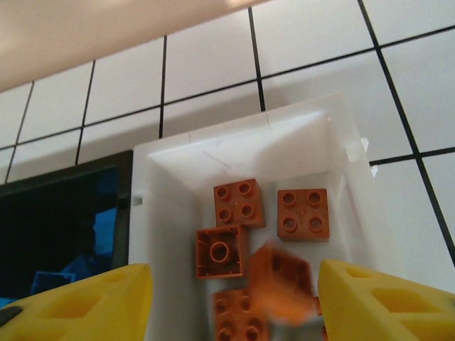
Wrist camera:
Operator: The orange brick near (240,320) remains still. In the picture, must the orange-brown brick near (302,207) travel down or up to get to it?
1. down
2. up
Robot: 1. down
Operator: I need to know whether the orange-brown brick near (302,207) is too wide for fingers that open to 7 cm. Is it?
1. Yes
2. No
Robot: 2. No
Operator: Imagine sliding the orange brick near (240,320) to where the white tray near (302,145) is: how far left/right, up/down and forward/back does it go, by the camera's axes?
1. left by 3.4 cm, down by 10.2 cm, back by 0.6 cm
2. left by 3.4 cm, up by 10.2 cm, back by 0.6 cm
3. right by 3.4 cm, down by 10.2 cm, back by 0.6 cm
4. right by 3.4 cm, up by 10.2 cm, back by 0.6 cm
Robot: 4. right by 3.4 cm, up by 10.2 cm, back by 0.6 cm
